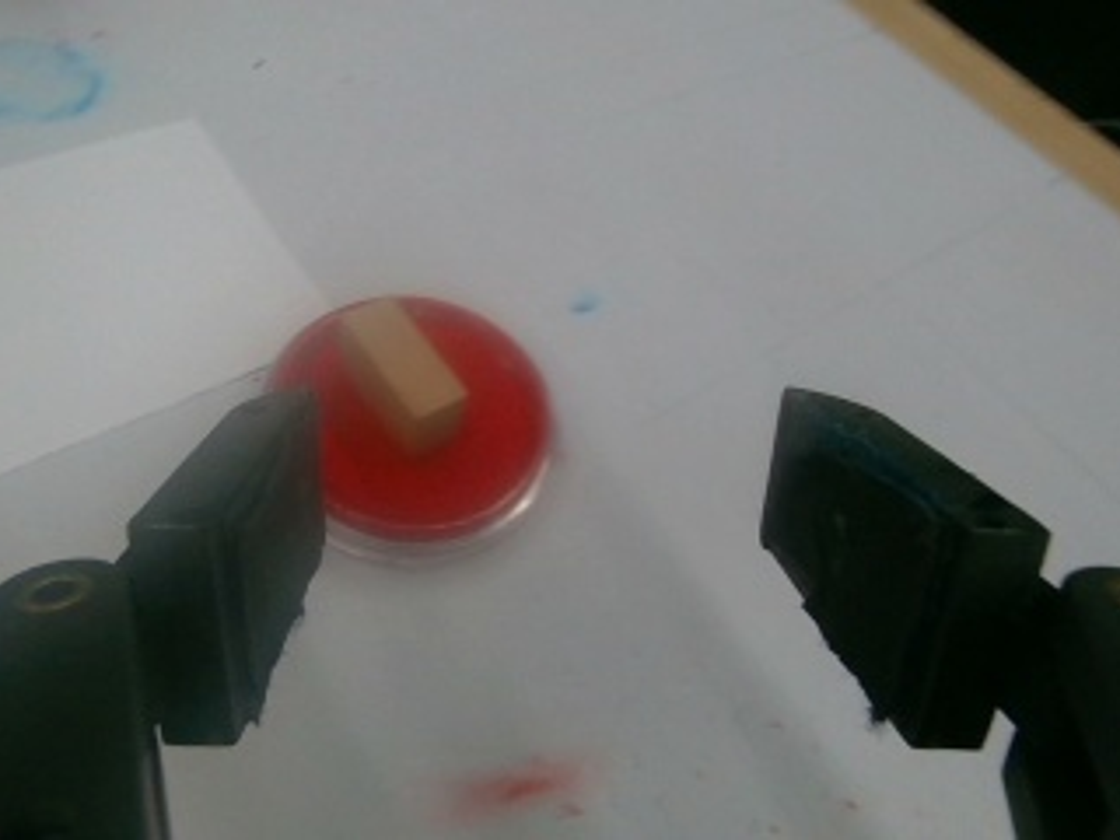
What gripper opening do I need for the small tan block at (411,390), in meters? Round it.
Around 0.02 meters.
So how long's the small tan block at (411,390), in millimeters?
Around 41 millimeters.
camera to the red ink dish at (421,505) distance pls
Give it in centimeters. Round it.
Around 19 centimeters.
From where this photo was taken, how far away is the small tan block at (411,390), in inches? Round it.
Around 7 inches.
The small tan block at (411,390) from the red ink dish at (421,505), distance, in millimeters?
Around 30 millimeters.
